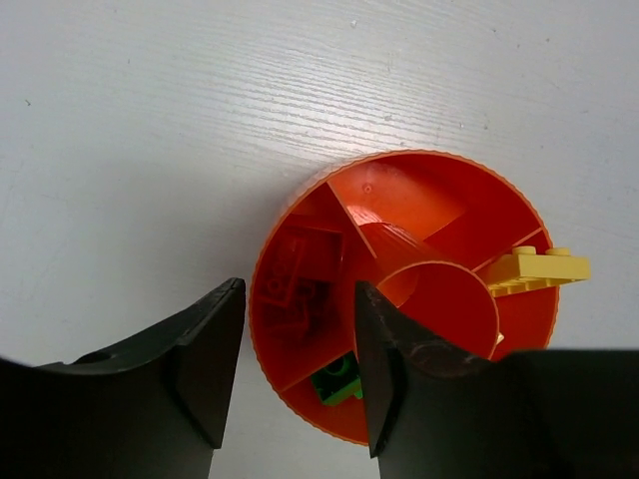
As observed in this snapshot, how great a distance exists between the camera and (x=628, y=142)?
27.4 centimetres

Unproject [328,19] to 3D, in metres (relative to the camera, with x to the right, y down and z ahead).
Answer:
(0.011, -0.140, 0.243)

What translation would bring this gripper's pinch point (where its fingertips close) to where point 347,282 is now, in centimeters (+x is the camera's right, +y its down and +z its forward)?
(2.2, 0.2, 3.5)

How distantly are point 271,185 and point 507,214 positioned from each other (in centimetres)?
14.3

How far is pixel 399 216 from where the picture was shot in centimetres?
24.7

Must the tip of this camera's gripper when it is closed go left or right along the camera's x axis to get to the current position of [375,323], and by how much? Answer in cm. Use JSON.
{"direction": "right", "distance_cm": 2.1}

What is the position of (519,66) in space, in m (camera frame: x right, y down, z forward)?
(0.138, -0.118, 0.258)

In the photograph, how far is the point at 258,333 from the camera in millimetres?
186

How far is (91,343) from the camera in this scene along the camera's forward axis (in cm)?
27.3

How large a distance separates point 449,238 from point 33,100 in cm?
26.7

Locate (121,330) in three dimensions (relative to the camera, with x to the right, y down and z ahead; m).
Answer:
(-0.133, 0.061, 0.272)

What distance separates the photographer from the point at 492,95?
26.0 cm

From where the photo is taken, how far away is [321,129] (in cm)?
25.6

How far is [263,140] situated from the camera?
0.254m

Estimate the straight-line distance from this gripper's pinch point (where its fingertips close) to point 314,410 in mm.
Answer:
85

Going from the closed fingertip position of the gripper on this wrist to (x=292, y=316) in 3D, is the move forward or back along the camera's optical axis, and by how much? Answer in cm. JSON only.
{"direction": "forward", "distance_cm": 4.9}

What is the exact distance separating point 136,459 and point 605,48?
341 millimetres

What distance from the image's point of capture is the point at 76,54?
236 mm

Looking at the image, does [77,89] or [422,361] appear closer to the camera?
[422,361]

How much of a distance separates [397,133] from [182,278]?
176 mm

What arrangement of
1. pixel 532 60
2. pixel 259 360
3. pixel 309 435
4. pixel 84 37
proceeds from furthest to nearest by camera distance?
pixel 309 435, pixel 532 60, pixel 84 37, pixel 259 360

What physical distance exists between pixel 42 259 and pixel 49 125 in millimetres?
88

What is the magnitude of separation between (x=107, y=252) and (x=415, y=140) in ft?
0.722

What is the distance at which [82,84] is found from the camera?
0.239 metres

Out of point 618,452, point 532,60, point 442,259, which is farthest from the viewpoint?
point 532,60

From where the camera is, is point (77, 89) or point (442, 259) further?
point (77, 89)

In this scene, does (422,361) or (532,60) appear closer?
(422,361)
